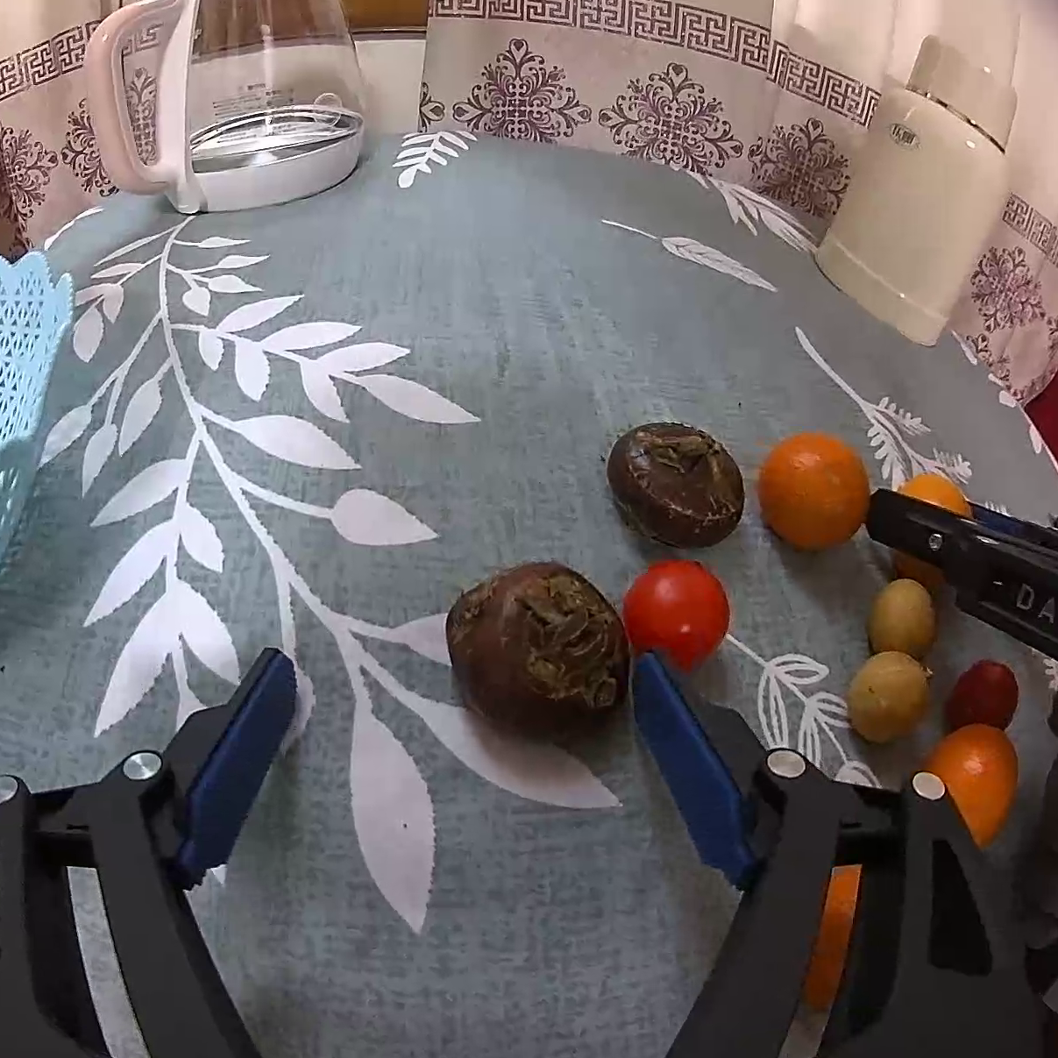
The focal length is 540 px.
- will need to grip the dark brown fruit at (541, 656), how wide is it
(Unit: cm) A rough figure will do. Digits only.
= 4
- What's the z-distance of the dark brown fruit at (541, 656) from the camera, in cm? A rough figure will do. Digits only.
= 11
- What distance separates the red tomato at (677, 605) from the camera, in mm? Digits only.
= 118
